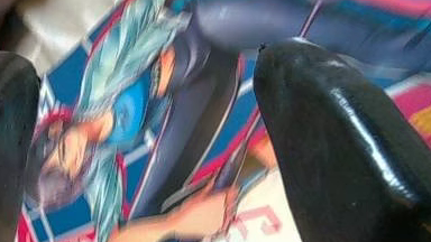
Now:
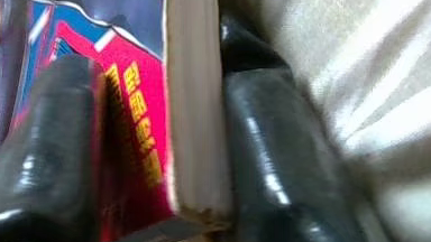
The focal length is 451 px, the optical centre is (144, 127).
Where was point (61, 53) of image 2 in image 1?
hidden
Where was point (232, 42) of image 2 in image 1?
out of view
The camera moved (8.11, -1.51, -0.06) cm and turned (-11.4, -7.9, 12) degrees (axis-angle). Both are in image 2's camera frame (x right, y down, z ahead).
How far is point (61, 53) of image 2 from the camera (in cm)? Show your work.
In image 1: hidden, so can't triangulate
Estimated depth ≈ 12.8 cm
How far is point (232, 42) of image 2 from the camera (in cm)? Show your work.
In image 1: out of view, so can't triangulate
Estimated depth ≈ 8.0 cm
